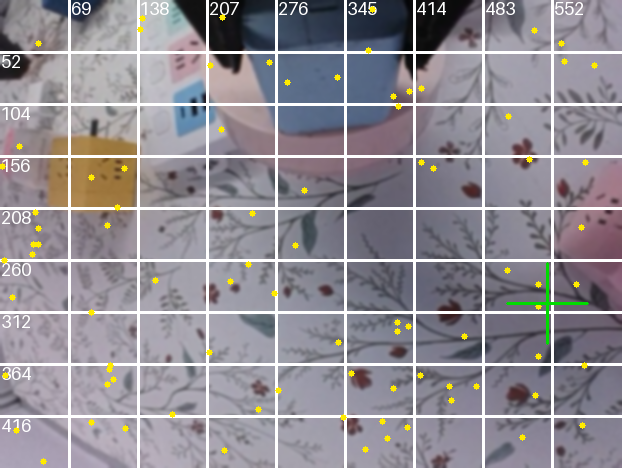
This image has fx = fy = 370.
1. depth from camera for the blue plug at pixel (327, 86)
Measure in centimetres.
9.7
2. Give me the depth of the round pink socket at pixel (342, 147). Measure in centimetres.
12.5
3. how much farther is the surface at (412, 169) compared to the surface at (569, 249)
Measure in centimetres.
5.5
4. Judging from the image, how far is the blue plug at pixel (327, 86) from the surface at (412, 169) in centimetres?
12.8
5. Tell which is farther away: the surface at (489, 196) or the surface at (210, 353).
surface at (210, 353)
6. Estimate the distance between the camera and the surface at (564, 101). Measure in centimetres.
17.4
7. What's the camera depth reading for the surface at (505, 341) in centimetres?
19.7
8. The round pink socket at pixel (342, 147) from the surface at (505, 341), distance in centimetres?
16.1
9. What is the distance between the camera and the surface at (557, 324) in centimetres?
18.5
